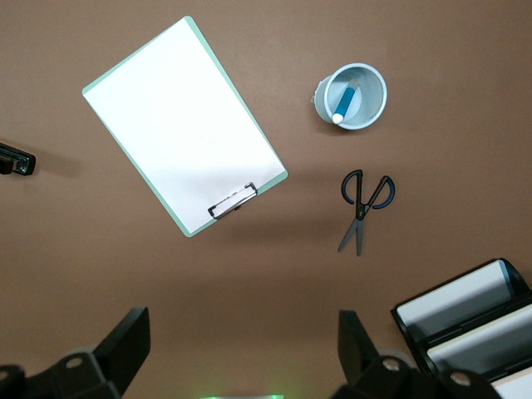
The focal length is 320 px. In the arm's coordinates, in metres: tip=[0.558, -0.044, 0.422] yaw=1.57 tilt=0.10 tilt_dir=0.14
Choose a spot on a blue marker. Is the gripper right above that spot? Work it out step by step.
Blue marker: pixel (346, 99)
Spot straight below the gripper: (256, 184)
Gap right in the image ~ 0.137 m
Gap up in the image ~ 0.139 m
Image right, in the arm's axes = (cos(yaw), sin(yaw)) = (cos(1.57), sin(1.57)) = (0.001, 1.000)
Image up, in the arm's axes = (-sin(yaw), cos(yaw)) = (-1.000, 0.001)
Move = gap right * image right + gap up * image up = 0.137 * (0.001, 1.000) + 0.139 * (-1.000, 0.001) = (-0.139, 0.137) m
New position = tip + move = (0.558, -0.044) + (-0.139, 0.137) = (0.419, 0.093) m
Distance to move = sqrt((-0.139)**2 + 0.137**2) = 0.195 m
Lined up (within 0.02 m)? 0.195 >= 0.02, so no
